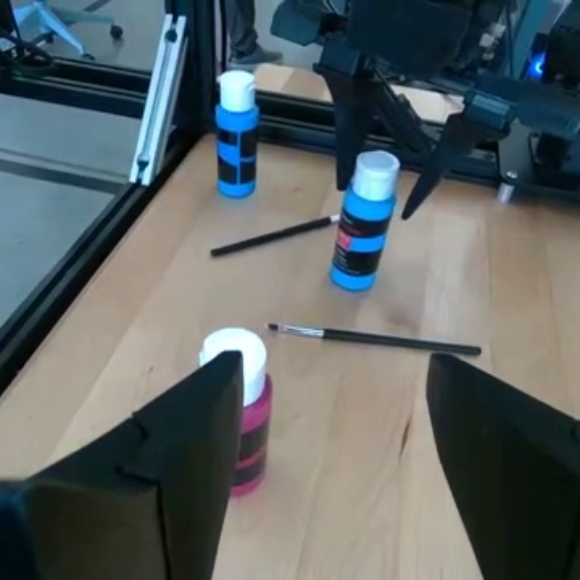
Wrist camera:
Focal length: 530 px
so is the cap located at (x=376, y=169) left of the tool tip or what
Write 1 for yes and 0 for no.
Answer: 0
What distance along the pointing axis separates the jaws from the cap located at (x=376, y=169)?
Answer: Roughly 22.6 centimeters ahead of the tips.
